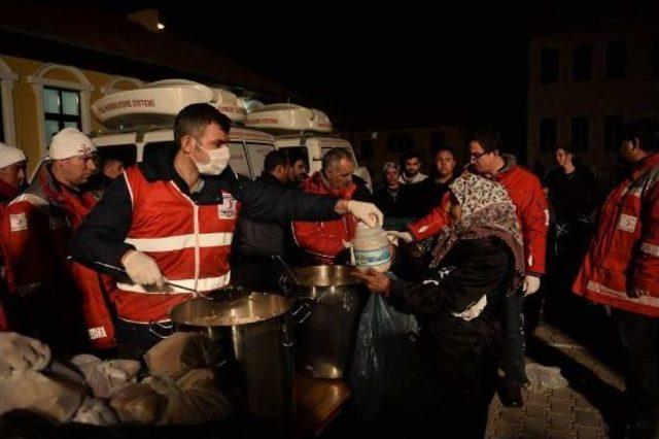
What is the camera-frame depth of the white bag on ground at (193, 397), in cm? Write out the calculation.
Edge pixels: (145, 380), (231, 411)
True size parallel to the image plane ~ 26.6 cm
Size in the image = sqrt((231 - 145)**2 + (411 - 380)**2) = 91 px
Focal length ~ 480 px
Distance from the camera = focal length * true size / size in the image = 480 * 26.6 / 91 = 140.3 cm
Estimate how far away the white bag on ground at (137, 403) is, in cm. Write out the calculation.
Edge pixels: (109, 403), (166, 403)
True size parallel to the image plane ~ 15.8 cm
Size in the image = 166 - 109 = 57 px
Distance from the camera = focal length * true size / size in the image = 480 * 15.8 / 57 = 133.1 cm
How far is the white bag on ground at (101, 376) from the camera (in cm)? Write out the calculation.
Edge pixels: (70, 360), (140, 369)
True size parallel to the image plane ~ 22.2 cm
Size in the image = sqrt((140 - 70)**2 + (369 - 360)**2) = 71 px
Distance from the camera = focal length * true size / size in the image = 480 * 22.2 / 71 = 150.1 cm
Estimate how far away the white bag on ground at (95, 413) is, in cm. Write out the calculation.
Edge pixels: (73, 416), (118, 422)
True size parallel to the image plane ~ 12.0 cm
Size in the image = sqrt((118 - 73)**2 + (422 - 416)**2) = 45 px
Distance from the camera = focal length * true size / size in the image = 480 * 12.0 / 45 = 128.0 cm
